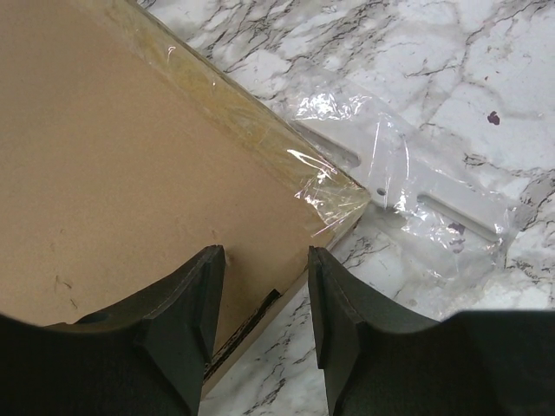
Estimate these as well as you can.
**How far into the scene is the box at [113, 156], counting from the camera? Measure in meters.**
around 0.18m

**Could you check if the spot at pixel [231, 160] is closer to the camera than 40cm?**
yes

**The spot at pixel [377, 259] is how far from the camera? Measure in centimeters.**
around 21cm

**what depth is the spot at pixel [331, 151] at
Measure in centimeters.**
around 22cm

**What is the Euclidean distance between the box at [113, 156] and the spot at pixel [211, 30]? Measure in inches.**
around 6in

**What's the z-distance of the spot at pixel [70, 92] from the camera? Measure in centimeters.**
around 19cm

